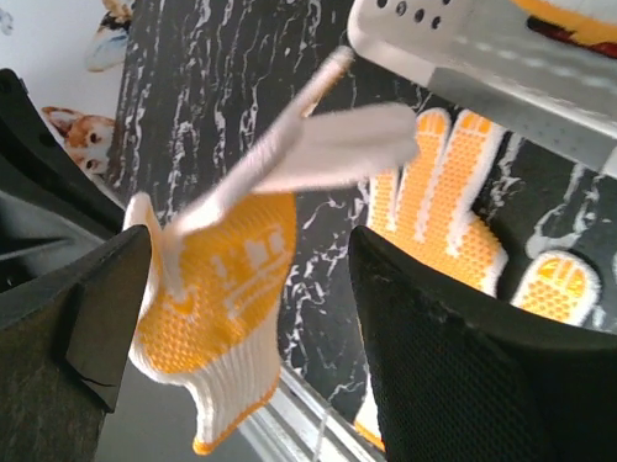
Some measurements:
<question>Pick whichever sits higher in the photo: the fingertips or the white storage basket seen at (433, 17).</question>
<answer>In the photo, the white storage basket seen at (433, 17) appears higher than the fingertips.</answer>
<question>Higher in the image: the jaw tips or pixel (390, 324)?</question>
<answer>The jaw tips are higher in the image.</answer>
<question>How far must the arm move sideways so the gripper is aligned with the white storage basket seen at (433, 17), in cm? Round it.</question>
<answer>Estimate: 11 cm right.</answer>
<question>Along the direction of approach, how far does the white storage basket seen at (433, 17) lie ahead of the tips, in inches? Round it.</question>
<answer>Close to 7 in.</answer>
